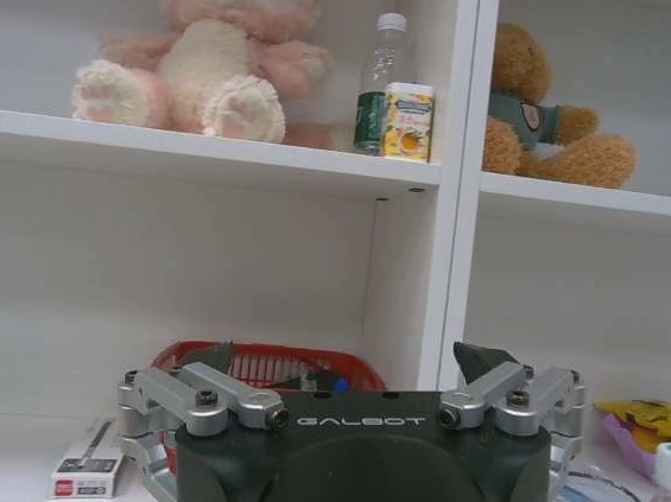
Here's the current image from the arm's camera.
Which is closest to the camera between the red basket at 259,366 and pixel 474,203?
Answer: Pixel 474,203 sits closer.
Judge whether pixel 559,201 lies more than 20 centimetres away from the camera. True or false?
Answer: true
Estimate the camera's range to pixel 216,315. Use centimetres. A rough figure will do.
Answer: Pixel 216,315 sits about 62 centimetres away.
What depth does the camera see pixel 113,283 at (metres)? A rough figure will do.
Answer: Close to 0.60 metres.
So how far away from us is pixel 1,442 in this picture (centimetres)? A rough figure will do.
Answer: About 52 centimetres from the camera.
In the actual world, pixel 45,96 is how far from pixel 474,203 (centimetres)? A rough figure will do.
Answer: About 54 centimetres apart.
